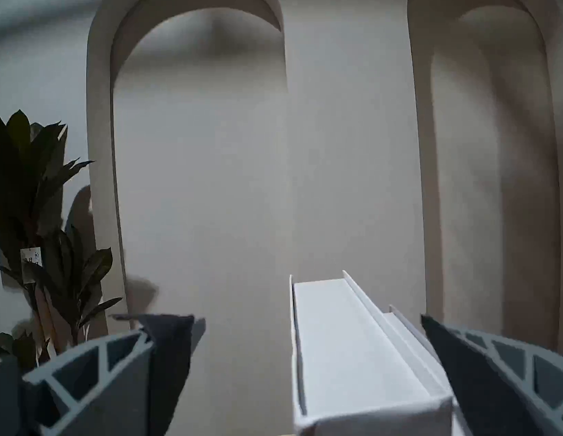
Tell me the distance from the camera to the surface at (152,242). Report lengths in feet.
4.9 feet

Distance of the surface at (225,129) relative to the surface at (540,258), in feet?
5.3 feet

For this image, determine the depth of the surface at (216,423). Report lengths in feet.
5.0 feet

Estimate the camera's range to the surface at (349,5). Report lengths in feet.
4.1 feet

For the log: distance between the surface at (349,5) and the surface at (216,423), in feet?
6.3 feet

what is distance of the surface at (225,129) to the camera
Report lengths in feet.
4.8 feet

